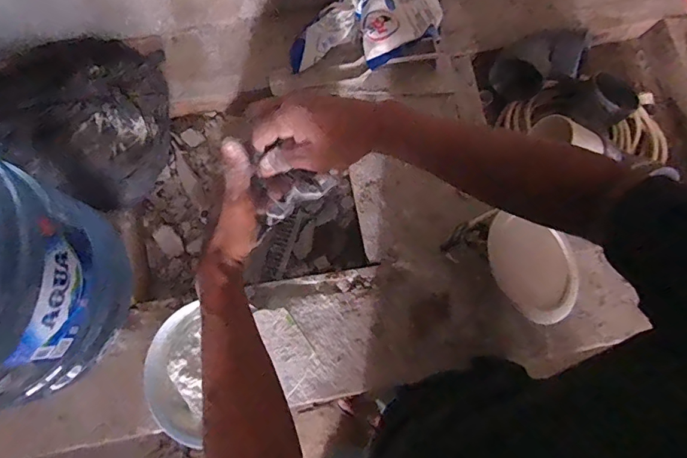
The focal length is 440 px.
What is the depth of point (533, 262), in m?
0.583
